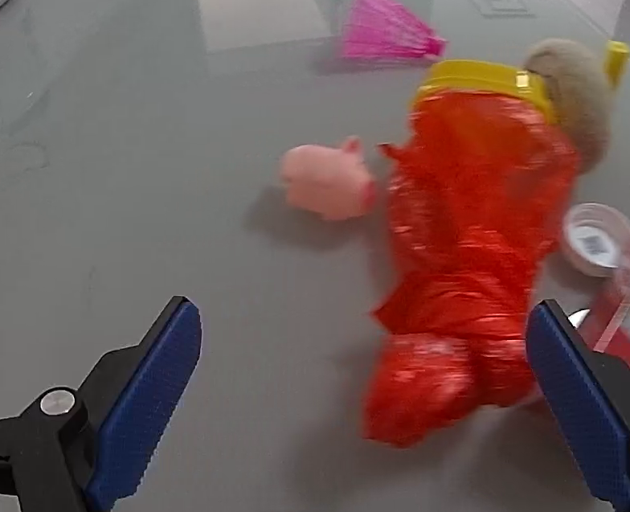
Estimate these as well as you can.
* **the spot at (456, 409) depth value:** 0.147 m
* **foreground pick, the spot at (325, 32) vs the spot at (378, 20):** the spot at (378, 20)
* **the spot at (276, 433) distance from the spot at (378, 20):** 0.262 m
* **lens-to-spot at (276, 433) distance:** 0.186 m
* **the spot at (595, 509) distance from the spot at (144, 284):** 0.221 m
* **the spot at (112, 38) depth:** 0.368 m
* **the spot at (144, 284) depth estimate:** 0.228 m
